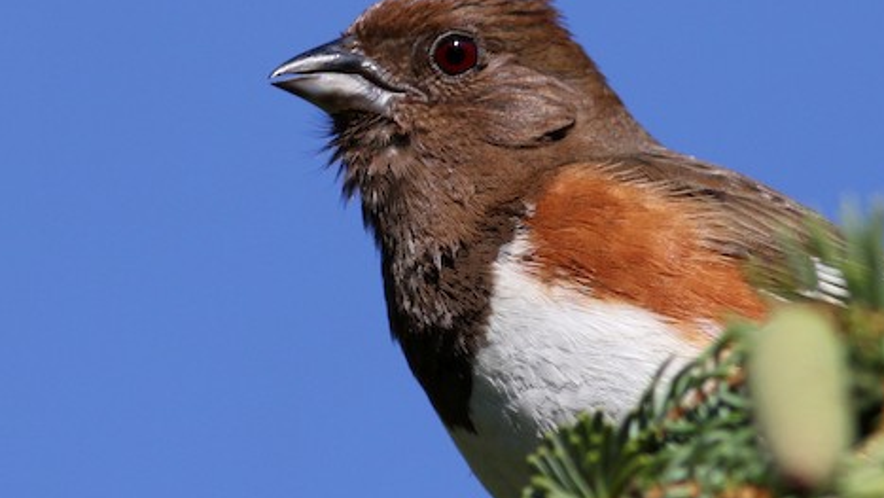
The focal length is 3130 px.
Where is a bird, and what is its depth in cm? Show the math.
Pixel: (527, 214)
Opposite edges: (364, 14), (659, 377)
Size in the image = √((659 - 364)² + (377 - 14)²) = 468 px
True size ≈ 5.2 cm
Distance from the camera = focal length · true size / size in the image = 3130 · 5.2 / 468 = 34.8 cm
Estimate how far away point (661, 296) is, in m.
0.326
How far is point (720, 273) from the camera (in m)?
0.328
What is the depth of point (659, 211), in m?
0.338
